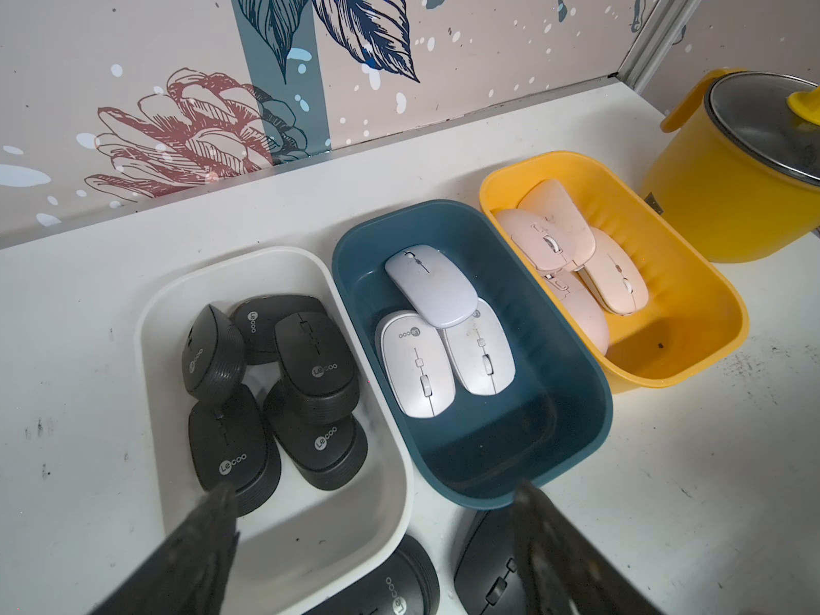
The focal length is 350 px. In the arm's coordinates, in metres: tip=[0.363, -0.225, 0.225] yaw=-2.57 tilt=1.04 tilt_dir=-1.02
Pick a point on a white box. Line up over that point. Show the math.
White box: at (324, 527)
Going straight down, the gripper lands at: (360, 521)
Offset right in the picture ≈ -0.028 m
Offset up in the picture ≈ -0.002 m
Picture right, in the arm's axes = (cos(yaw), sin(yaw)) = (cos(-2.57), sin(-2.57)) = (-0.841, -0.541)
Picture up, in the arm's axes = (-sin(yaw), cos(yaw)) = (0.541, -0.841)
Move = offset right × picture right + offset up × picture up = -0.028 × (-0.841, -0.541) + (-0.002) × (0.541, -0.841) = (0.022, 0.017) m
Target = tip + move = (0.363, -0.225) + (0.022, 0.017) = (0.385, -0.208) m
Length of the move = √(0.022² + 0.017²) = 0.028 m
Already lined up (within 0.02 m)? 0.028 ≥ 0.02, so no
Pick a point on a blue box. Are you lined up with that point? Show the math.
Blue box: at (574, 425)
Going straight down, the gripper lands at: (360, 521)
Offset right in the picture ≈ 0.175 m
Offset up in the picture ≈ 0.063 m
Picture right, in the arm's axes = (cos(yaw), sin(yaw)) = (cos(-2.57), sin(-2.57)) = (-0.841, -0.541)
Picture up, in the arm's axes = (-sin(yaw), cos(yaw)) = (0.541, -0.841)
Move = offset right × picture right + offset up × picture up = 0.175 × (-0.841, -0.541) + 0.063 × (0.541, -0.841) = (-0.113, -0.148) m
Target = tip + move = (0.363, -0.225) + (-0.113, -0.148) = (0.250, -0.373) m
Length of the move = √((-0.113)² + (-0.148)²) = 0.186 m
Lined up (within 0.02 m)? 0.186 ≥ 0.02, so no
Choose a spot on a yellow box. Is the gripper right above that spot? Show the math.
Yellow box: at (692, 329)
Going straight down, the gripper lands at: (360, 521)
Offset right in the picture ≈ 0.326 m
Offset up in the picture ≈ 0.153 m
Picture right, in the arm's axes = (cos(yaw), sin(yaw)) = (cos(-2.57), sin(-2.57)) = (-0.841, -0.541)
Picture up, in the arm's axes = (-sin(yaw), cos(yaw)) = (0.541, -0.841)
Move = offset right × picture right + offset up × picture up = 0.326 × (-0.841, -0.541) + 0.153 × (0.541, -0.841) = (-0.191, -0.305) m
Target = tip + move = (0.363, -0.225) + (-0.191, -0.305) = (0.172, -0.530) m
Length of the move = √((-0.191)² + (-0.305)²) = 0.360 m
Lined up (within 0.02 m)? 0.360 ≥ 0.02, so no
